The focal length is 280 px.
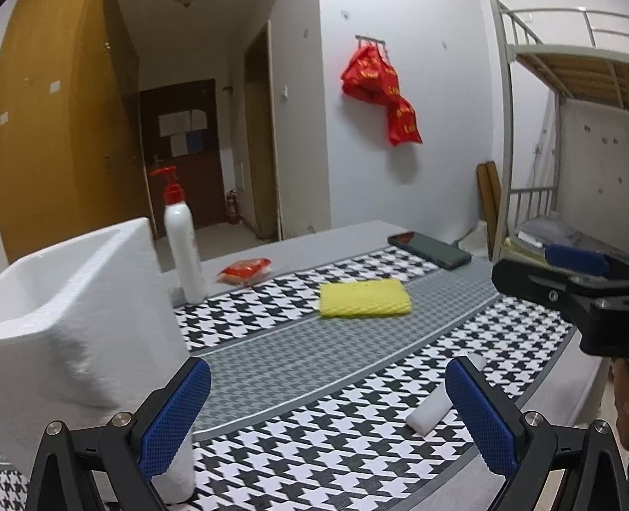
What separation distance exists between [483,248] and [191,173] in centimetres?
344.0

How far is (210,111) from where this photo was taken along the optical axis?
3.229m

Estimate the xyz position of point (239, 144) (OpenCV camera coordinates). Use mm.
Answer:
(-879, -1299, 3039)

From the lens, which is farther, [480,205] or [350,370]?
[480,205]

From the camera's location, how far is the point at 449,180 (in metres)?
1.808

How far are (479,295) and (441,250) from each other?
144 mm

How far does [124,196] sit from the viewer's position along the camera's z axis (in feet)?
6.366

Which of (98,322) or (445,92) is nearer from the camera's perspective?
(98,322)

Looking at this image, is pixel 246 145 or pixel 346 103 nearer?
pixel 346 103

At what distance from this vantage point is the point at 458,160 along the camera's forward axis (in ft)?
5.869

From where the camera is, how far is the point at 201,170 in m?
3.454

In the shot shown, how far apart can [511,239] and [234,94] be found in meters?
3.161

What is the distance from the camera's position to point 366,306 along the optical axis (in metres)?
0.331

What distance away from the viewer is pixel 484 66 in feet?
5.370

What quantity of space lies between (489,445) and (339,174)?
145.9 cm

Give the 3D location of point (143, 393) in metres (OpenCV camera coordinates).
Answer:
(-0.101, 0.077, 0.128)

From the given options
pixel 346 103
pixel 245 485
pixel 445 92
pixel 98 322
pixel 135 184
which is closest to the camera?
pixel 98 322

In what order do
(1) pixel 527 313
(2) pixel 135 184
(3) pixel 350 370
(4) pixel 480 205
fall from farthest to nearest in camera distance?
1. (2) pixel 135 184
2. (4) pixel 480 205
3. (1) pixel 527 313
4. (3) pixel 350 370

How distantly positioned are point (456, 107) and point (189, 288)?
6.720ft

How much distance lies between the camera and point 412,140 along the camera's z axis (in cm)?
146.4

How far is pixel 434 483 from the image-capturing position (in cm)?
13.4

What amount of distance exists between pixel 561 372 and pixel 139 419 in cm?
34.5

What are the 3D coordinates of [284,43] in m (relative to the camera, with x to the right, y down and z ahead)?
(-0.220, -1.439, 1.510)
